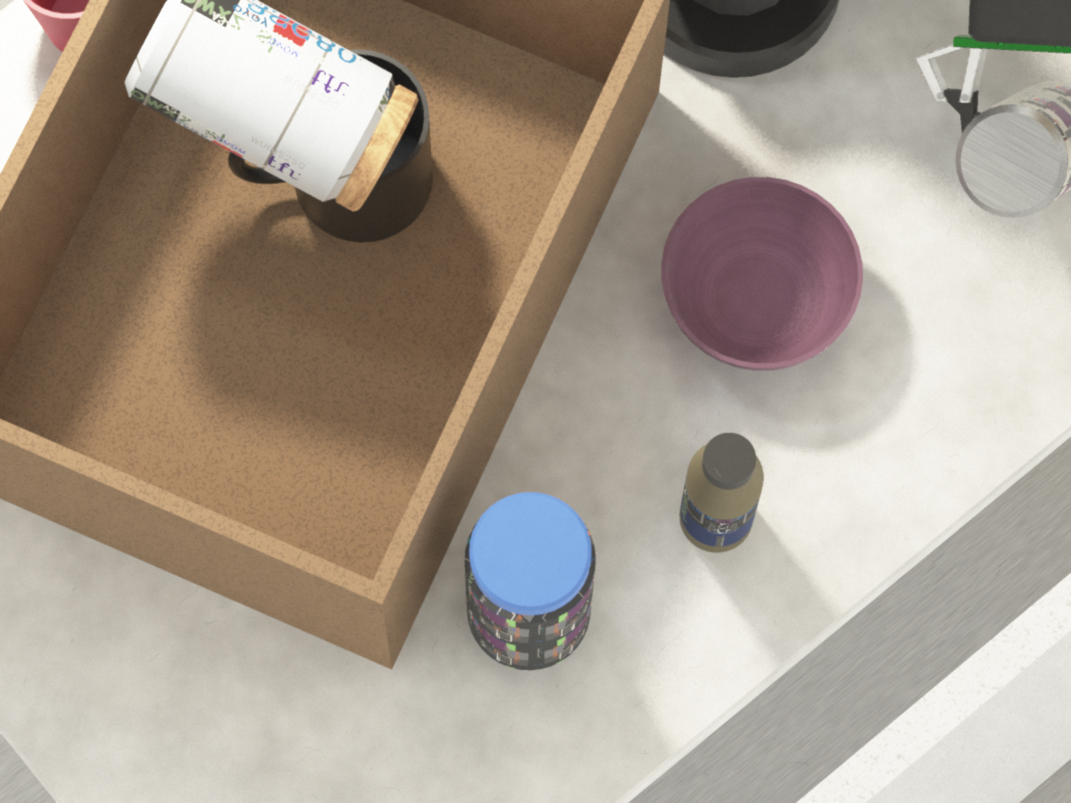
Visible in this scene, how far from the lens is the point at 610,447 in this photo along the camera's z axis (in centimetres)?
209.8

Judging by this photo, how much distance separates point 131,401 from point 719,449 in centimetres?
37.5

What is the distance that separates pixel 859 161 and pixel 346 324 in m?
0.332

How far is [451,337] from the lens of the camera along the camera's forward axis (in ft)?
6.933

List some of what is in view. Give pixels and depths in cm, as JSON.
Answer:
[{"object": "can", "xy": [1018, 152], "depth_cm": 201.0}, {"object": "jar", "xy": [273, 95], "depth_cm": 195.0}]

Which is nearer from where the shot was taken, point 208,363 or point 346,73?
point 346,73

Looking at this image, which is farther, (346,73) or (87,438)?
(87,438)

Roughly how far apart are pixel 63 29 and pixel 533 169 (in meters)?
0.298

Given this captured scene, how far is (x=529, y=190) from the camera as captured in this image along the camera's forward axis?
2140 mm

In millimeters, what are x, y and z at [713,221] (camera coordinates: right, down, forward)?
(108, -109, 2114)

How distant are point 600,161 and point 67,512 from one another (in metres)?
0.372

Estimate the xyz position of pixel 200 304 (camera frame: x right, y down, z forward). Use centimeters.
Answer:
(-20.4, -5.9, 211.8)

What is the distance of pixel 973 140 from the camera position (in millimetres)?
2018

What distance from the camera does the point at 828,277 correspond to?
2112 mm

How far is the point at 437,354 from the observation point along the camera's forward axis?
2110 millimetres

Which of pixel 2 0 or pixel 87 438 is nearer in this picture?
pixel 87 438

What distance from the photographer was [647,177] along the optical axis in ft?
7.042

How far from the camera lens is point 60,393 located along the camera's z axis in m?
2.101
